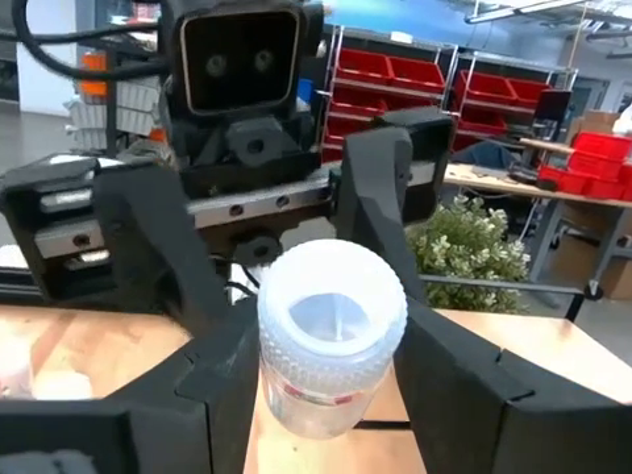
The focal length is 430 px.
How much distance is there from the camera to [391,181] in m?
0.17

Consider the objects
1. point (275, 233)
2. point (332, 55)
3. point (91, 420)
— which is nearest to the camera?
point (91, 420)

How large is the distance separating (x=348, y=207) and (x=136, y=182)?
78 millimetres

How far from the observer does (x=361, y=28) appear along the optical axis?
4364 mm

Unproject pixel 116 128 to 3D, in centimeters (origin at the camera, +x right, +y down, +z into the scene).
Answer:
(-117.0, -63.7, 240.4)

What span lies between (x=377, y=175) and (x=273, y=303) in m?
0.09

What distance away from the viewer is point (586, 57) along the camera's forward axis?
4.74 metres

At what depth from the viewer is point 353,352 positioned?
0.09 meters

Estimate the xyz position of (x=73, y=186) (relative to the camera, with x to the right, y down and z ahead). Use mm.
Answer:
(-87, -18, 146)

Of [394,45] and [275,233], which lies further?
[394,45]

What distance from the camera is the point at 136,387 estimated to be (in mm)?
60

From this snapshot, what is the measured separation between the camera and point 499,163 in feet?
11.07

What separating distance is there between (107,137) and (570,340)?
255.6cm

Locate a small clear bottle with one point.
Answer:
[328, 345]

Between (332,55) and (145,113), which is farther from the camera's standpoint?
(332,55)

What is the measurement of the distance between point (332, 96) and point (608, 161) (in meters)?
2.20

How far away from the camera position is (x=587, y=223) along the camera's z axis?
330.9 centimetres

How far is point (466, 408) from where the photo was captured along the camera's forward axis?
0.229 ft
